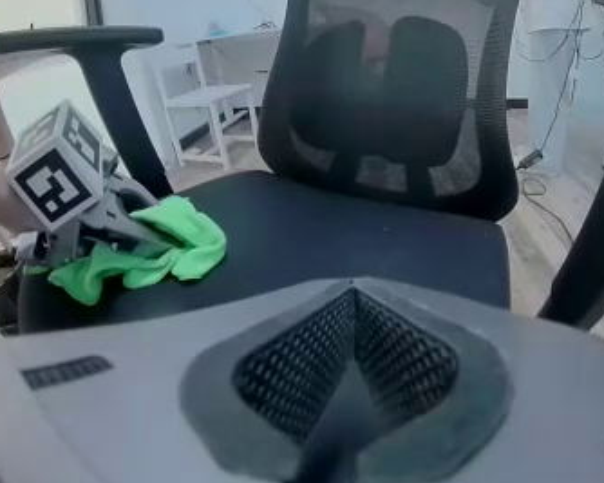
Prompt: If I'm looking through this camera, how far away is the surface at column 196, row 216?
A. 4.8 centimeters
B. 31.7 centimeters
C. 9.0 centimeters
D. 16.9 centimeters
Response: B.

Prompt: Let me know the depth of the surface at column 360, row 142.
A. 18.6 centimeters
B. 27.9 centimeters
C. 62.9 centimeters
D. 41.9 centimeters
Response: D.

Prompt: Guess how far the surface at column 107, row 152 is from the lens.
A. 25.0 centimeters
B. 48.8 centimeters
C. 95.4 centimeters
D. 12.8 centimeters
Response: A.

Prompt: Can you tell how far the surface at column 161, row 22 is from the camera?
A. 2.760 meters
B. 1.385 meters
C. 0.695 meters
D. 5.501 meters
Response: B.

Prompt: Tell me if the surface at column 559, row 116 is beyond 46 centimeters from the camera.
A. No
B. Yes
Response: B.

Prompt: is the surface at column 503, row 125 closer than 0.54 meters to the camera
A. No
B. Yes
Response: B.

